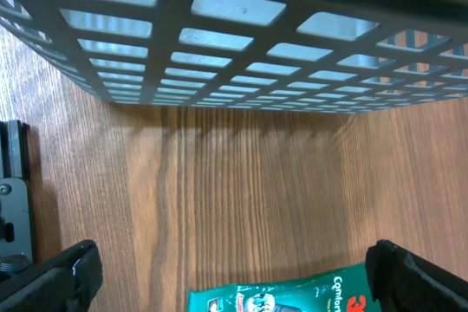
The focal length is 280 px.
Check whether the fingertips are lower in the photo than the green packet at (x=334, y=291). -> no
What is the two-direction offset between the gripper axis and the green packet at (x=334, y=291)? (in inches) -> 4.7 inches to the right and 9.0 inches down
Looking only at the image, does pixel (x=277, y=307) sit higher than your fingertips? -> no
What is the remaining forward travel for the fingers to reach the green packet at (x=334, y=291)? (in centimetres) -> ~16.6 centimetres
